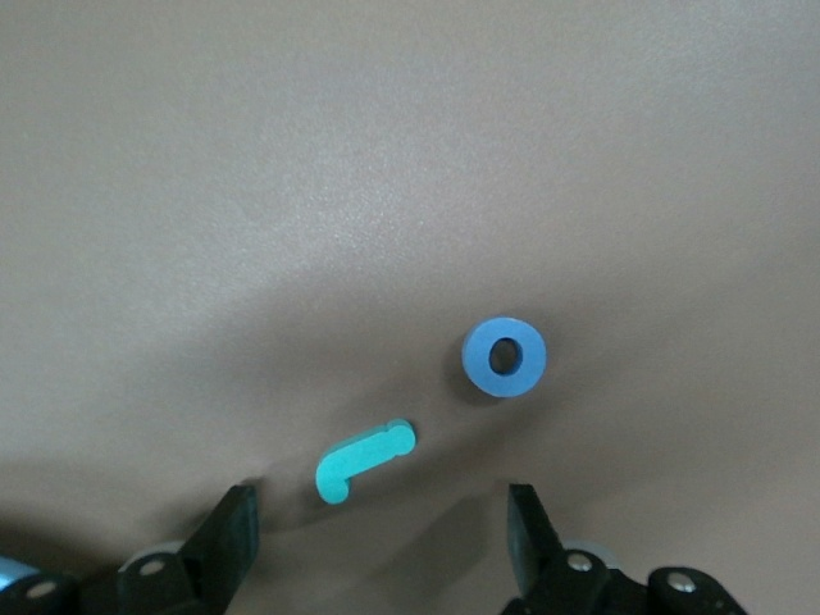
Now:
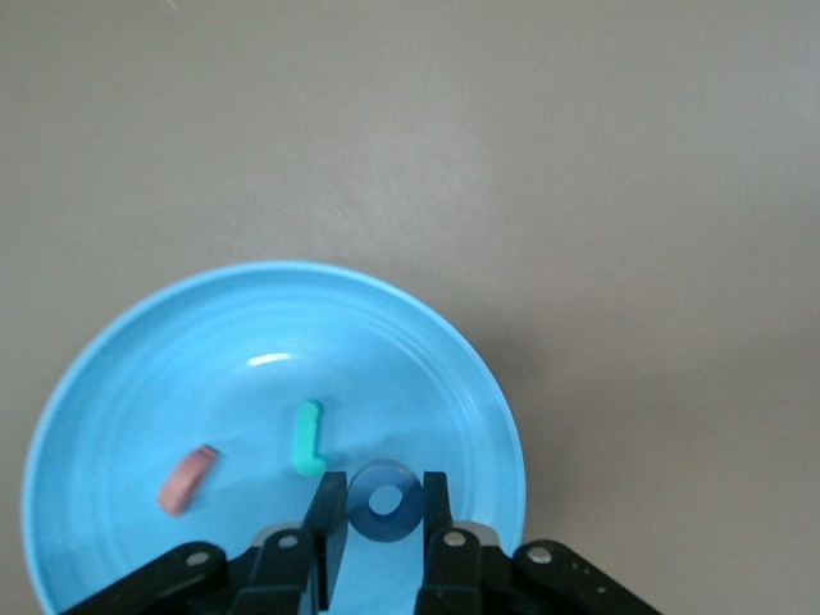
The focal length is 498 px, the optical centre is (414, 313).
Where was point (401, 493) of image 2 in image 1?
moved
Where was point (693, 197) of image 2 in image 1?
[440, 250]
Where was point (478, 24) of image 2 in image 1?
[23, 75]
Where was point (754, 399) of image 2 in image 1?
[609, 523]
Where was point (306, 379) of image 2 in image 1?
out of view
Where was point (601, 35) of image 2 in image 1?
[228, 40]
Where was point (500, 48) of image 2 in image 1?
[69, 102]
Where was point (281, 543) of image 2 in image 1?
on the gripper
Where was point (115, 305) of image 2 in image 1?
out of view
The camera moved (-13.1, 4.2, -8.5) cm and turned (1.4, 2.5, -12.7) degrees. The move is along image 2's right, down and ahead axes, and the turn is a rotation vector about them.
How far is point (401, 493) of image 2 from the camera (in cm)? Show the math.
Same point in image 1: it moved, so can't triangulate
Estimated depth ≈ 16.1 cm
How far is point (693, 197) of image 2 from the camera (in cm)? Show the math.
Same point in image 1: (440, 250)
Lens distortion: small
Corrected for the turn = (440, 250) rotated by (-1.4, -2.5, 12.7) degrees = (430, 267)
Parallax in x = 430 - 693 = -263 px
Pixels from centre = 430 - 414 = 16 px
Depth = (focal length * move right - pixels from centre * move ahead) / parallax = (498 * (-13.1) - 16 * (-8.5)) / (-263) = (-6523.8 - (-136)) / (-263) = -6387.8 / (-263) = 24.3 cm
